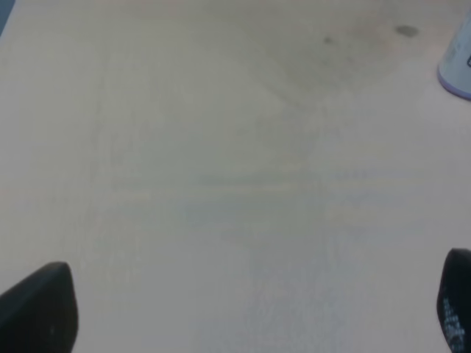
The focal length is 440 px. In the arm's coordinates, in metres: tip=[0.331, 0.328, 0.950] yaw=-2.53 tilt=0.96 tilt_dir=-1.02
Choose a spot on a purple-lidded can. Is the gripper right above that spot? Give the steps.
Purple-lidded can: pixel (458, 66)
Spot straight below the gripper: below the image
Offset right in the image ≈ 0.224 m
Offset up in the image ≈ 0.280 m
Image right, in the arm's axes = (cos(yaw), sin(yaw)) = (cos(-2.53), sin(-2.53)) = (-0.819, -0.574)
Image up, in the arm's axes = (-sin(yaw), cos(yaw)) = (0.574, -0.819)
Move = offset right * image right + offset up * image up = 0.224 * (-0.819, -0.574) + 0.280 * (0.574, -0.819) = (-0.023, -0.358) m
New position = tip + move = (0.331, 0.328) + (-0.023, -0.358) = (0.308, -0.030) m
Distance to move = sqrt((-0.023)^2 + (-0.358)^2) = 0.359 m
Lined up (within 0.02 m)? 0.359 >= 0.02, so no
